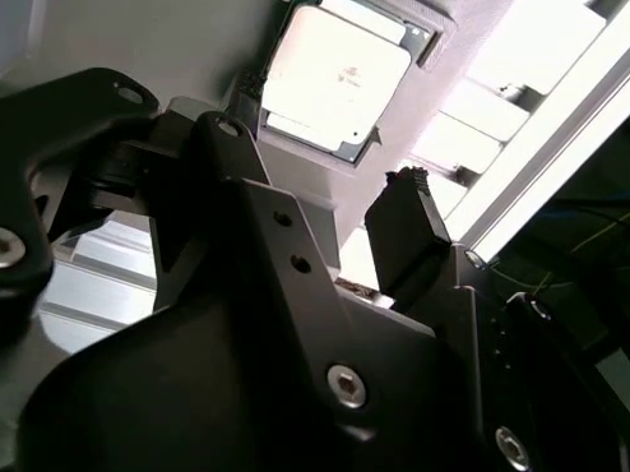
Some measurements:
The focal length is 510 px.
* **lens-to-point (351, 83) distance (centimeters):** 17.0
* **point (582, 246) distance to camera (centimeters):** 134.8
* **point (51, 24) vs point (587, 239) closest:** point (51, 24)
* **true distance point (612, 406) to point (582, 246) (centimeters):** 140.1
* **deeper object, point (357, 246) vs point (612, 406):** point (357, 246)
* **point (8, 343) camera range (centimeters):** 6.3
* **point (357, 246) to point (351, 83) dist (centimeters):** 9.3
